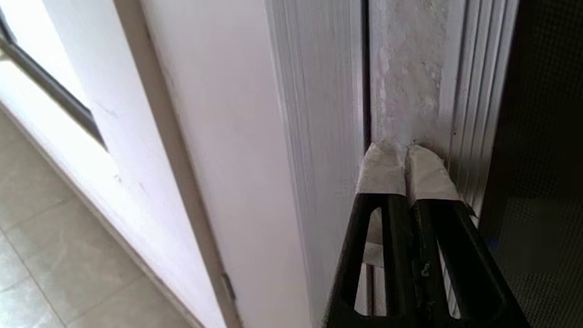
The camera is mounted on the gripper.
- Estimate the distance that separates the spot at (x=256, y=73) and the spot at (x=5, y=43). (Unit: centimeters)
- Around 192.9 centimeters
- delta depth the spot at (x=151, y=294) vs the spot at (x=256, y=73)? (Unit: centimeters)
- Around 115.9 centimeters
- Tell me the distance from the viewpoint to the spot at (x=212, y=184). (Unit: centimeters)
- Around 92.2 centimeters
